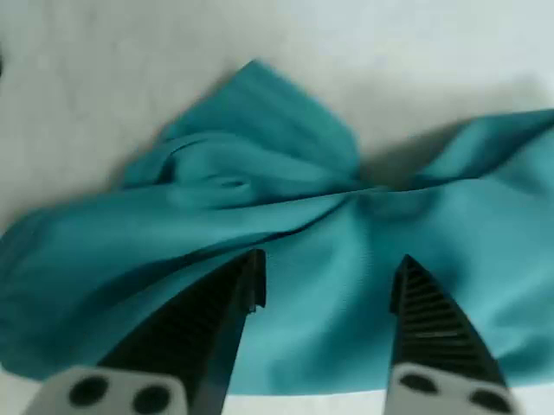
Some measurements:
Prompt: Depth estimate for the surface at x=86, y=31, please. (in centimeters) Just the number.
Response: 16.5

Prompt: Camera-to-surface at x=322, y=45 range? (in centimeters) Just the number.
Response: 16.8

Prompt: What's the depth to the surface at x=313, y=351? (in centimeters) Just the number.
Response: 16.2

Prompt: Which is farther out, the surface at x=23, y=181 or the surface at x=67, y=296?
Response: surface at x=23, y=181

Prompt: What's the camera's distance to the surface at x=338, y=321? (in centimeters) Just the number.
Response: 15.9

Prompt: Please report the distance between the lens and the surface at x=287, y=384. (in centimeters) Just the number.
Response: 16.7

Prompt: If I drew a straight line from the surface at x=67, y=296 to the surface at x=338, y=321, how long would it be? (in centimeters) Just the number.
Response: 10.7

